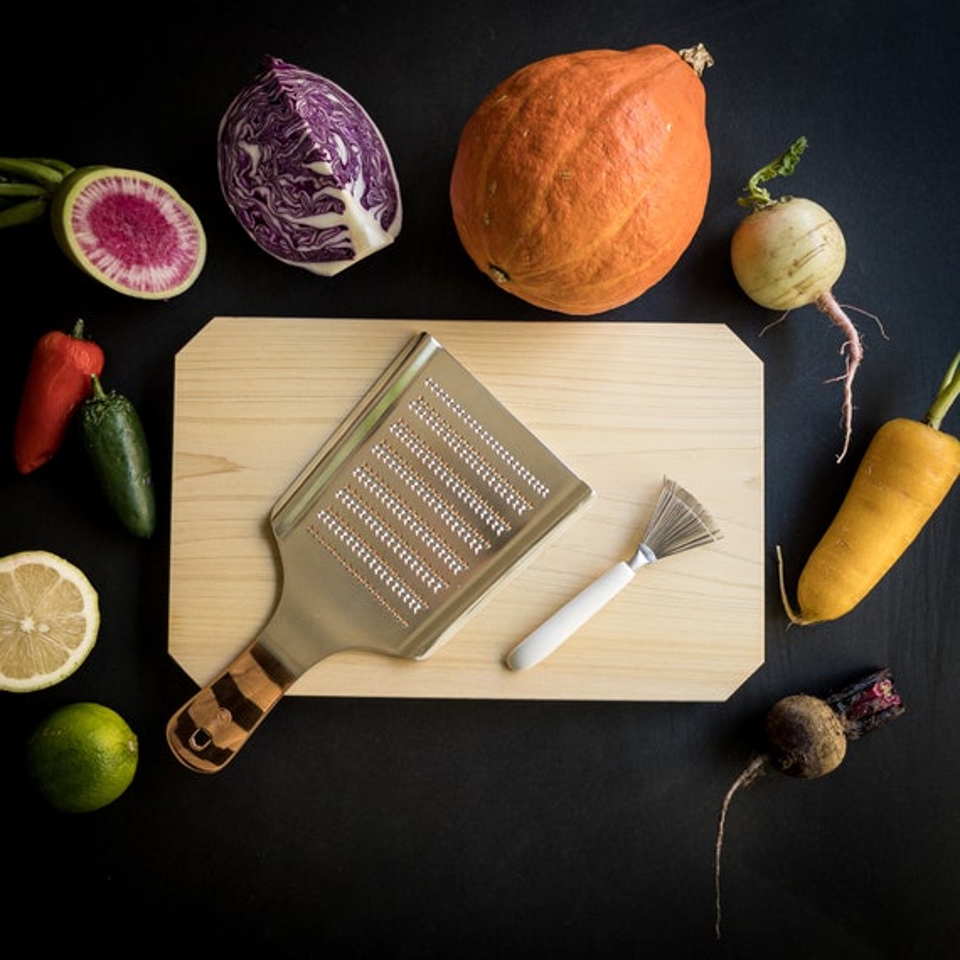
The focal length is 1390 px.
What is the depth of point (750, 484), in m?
0.71
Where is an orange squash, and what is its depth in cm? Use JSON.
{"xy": [585, 176], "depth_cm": 62.0}
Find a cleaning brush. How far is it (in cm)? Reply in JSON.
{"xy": [656, 544], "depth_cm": 69.7}
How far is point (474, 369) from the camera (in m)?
0.70
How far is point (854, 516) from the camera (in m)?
0.71
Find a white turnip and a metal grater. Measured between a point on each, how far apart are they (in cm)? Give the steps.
White turnip: pixel (795, 261), depth ≈ 69.4 cm
Metal grater: pixel (389, 539), depth ≈ 68.9 cm
Offset in the image plane ≈ 24.6 cm
Depth offset = 69.4 - 68.9 = 0.5 cm
Total distance = sqrt(offset in the image plane^2 + depth offset^2) = sqrt(24.6^2 + 0.5^2) = 24.6 cm
